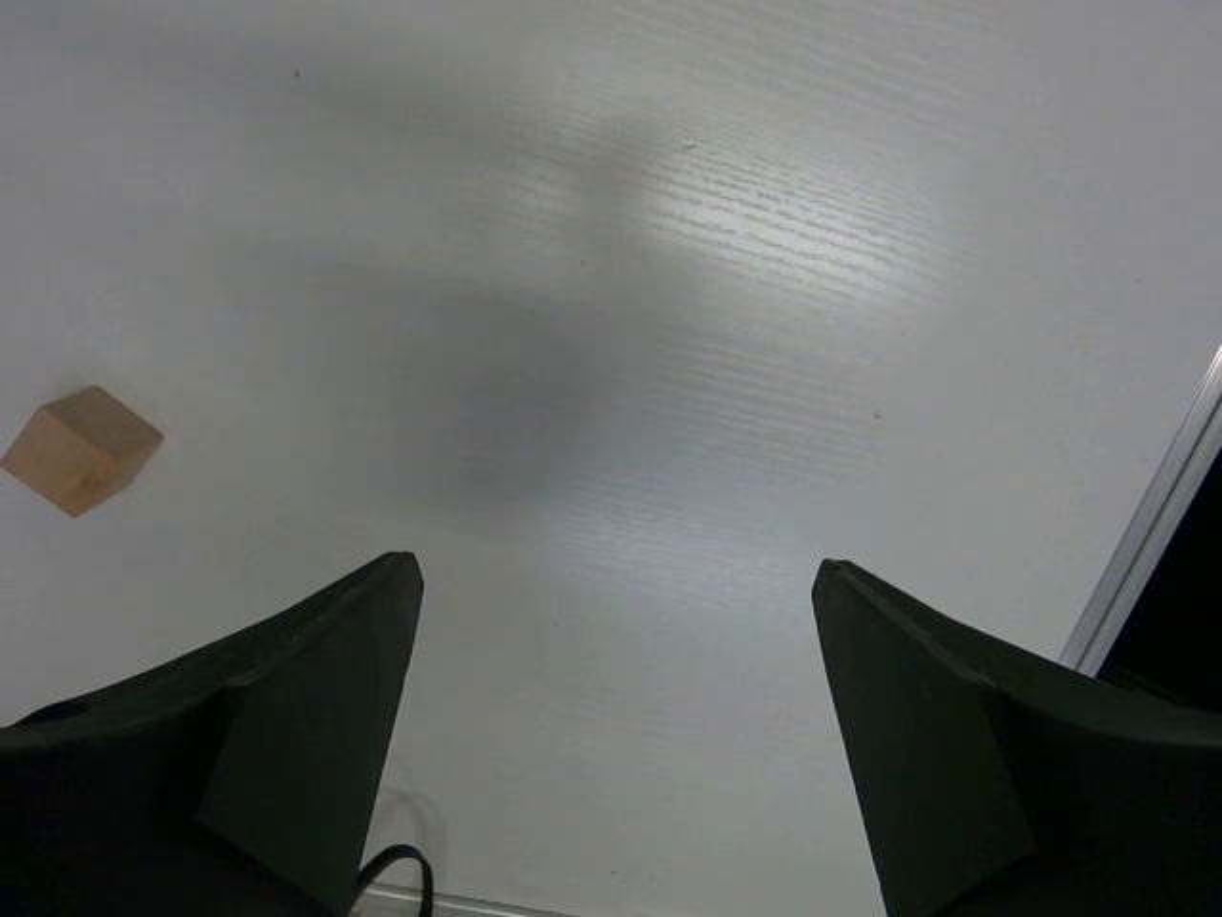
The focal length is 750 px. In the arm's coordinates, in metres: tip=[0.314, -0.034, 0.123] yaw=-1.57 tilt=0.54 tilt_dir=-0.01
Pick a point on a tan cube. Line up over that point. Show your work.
Tan cube: pixel (83, 447)
Where the gripper would land: (610, 409)
Error right in the picture ≈ -0.180 m
Error up in the picture ≈ -0.005 m
Picture right, in the arm's axes = (cos(yaw), sin(yaw)) = (cos(-1.57), sin(-1.57)) = (0.001, -1.000)
Picture up, in the arm's axes = (-sin(yaw), cos(yaw)) = (1.000, 0.001)
Move = error right * picture right + error up * picture up = -0.180 * (0.001, -1.000) + (-0.005) * (1.000, 0.001) = (-0.005, 0.180) m
Target = tip + move = (0.314, -0.034) + (-0.005, 0.180) = (0.309, 0.146) m
Length of the move = sqrt((-0.005)^2 + 0.180^2) = 0.180 m
Lined up already (within 0.02 m)? 0.180 >= 0.02, so no
